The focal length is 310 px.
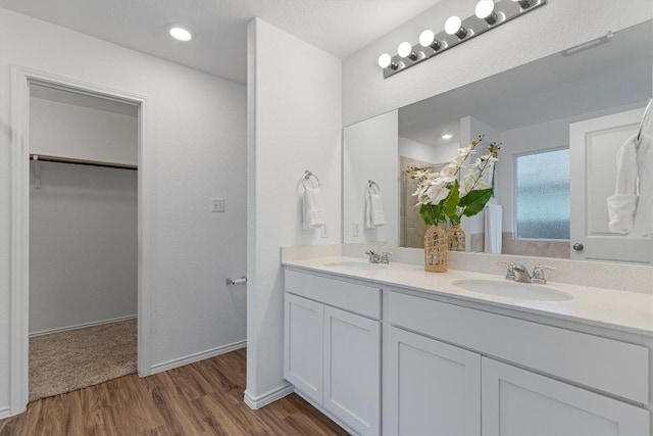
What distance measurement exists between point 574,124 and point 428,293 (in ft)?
3.16

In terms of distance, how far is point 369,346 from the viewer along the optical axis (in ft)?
4.60

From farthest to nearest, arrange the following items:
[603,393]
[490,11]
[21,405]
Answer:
[21,405]
[490,11]
[603,393]

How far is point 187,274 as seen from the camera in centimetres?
238

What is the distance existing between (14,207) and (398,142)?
2.28 meters

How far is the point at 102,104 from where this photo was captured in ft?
10.1

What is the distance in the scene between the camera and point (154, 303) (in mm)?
2230

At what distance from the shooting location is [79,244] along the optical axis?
10.3 ft

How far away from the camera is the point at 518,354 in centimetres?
95

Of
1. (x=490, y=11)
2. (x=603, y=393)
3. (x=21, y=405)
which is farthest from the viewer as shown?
(x=21, y=405)

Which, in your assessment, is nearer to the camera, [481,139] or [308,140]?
[481,139]

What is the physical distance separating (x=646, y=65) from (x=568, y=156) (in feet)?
1.26

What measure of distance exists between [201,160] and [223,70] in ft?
2.44

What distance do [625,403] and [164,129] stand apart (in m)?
2.73

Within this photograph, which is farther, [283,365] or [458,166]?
[283,365]

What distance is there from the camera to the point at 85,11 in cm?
176

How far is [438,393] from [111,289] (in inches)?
138

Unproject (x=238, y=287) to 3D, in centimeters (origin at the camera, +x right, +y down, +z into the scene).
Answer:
(-77, 60, 267)

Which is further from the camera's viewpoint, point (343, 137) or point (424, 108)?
point (343, 137)

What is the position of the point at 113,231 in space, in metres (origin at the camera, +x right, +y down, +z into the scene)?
(-2.33, 0.15, 3.36)

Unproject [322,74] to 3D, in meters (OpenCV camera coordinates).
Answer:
(-0.03, -1.03, 2.19)

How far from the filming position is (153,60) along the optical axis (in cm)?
225

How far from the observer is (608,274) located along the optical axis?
1.19 meters
